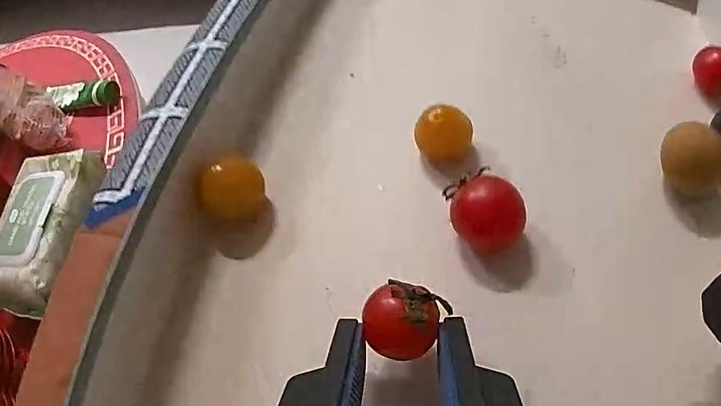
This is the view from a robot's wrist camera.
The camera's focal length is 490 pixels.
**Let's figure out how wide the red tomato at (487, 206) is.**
Probably around 21 mm.

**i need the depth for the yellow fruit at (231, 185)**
It's roughly 149 mm from the lens.

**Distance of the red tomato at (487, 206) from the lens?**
It's 136 mm away.

